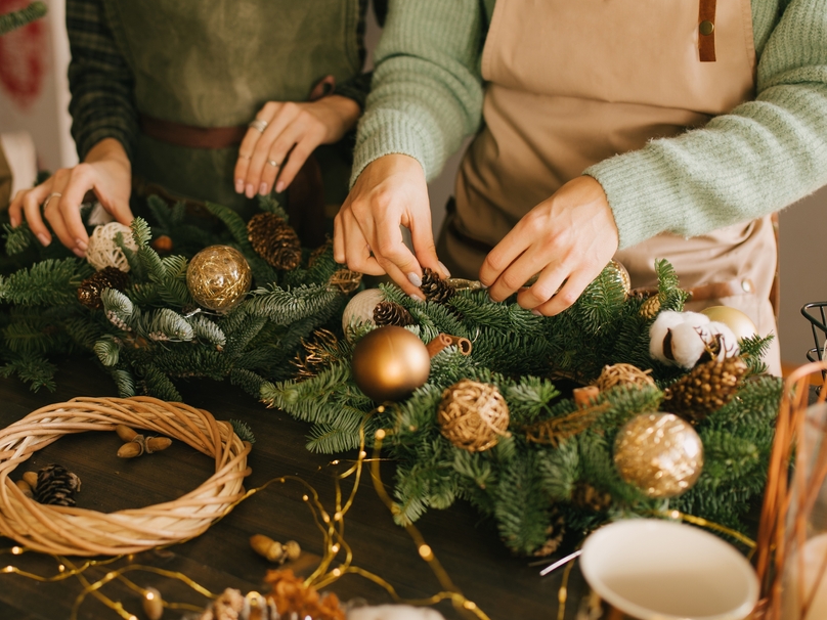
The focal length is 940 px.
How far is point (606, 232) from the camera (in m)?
0.985
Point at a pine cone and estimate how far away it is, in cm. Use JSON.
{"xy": [704, 389], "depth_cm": 84.5}
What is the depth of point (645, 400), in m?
0.831
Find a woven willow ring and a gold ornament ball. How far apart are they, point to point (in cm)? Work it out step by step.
Woven willow ring: at (122, 522), depth: about 81.6 cm
Gold ornament ball: at (658, 454), depth: about 78.1 cm
Gap across the image: about 45.7 cm
Depth gap = 81.6 - 78.1 = 3.5 cm
Straight-line distance = sqrt(gap across the image^2 + depth gap^2) = sqrt(45.7^2 + 3.5^2) = 45.8 cm
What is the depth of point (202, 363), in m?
1.098
